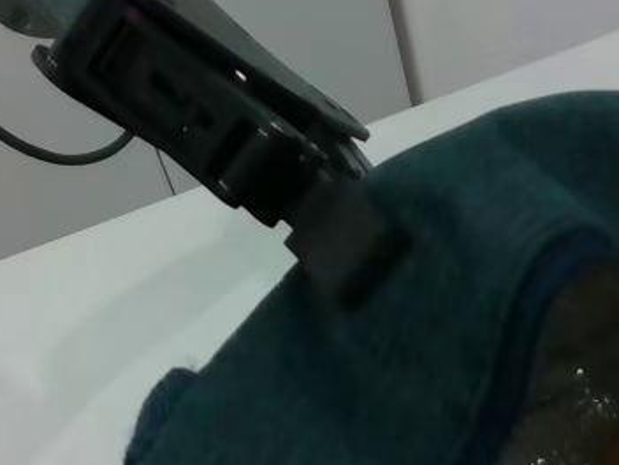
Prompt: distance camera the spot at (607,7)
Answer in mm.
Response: 813 millimetres

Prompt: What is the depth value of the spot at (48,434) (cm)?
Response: 53.6 centimetres

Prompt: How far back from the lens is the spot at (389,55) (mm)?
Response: 1469 millimetres

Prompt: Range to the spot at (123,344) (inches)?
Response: 23.0 inches

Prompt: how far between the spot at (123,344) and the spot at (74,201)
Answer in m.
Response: 0.978 metres

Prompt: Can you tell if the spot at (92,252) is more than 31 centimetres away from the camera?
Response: yes

